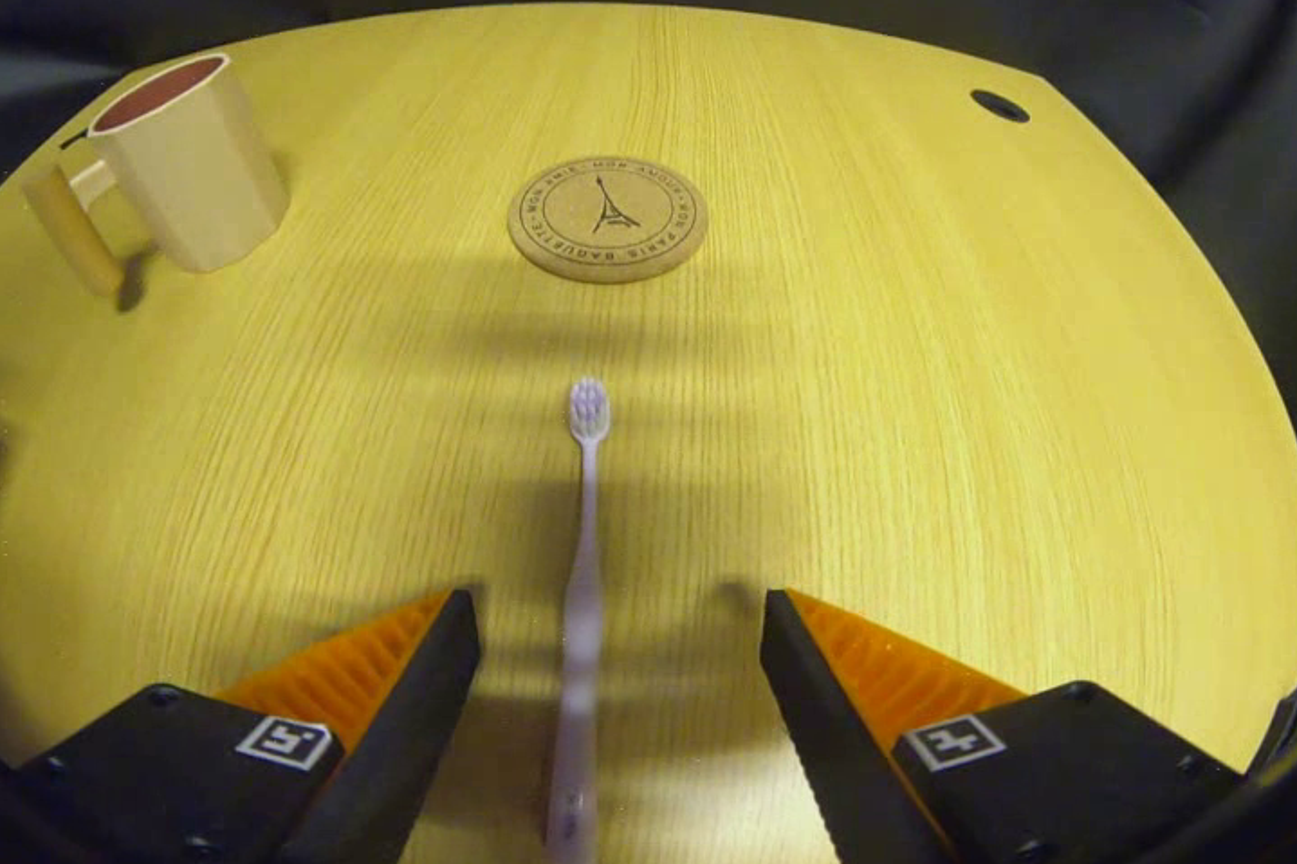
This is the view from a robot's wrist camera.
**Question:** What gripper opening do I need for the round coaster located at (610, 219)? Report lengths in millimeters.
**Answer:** The estimated width of the round coaster located at (610, 219) is 93 millimeters.

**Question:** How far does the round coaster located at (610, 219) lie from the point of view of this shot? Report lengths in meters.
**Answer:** Looking through the camera, the round coaster located at (610, 219) is about 0.266 meters away.

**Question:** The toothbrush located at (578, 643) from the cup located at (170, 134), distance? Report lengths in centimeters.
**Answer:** The estimated distance from the cup located at (170, 134) to the toothbrush located at (578, 643) is 28.0 centimeters.

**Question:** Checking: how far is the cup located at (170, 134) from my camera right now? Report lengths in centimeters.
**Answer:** The z-distance from the camera to the cup located at (170, 134) is 18.7 centimeters.

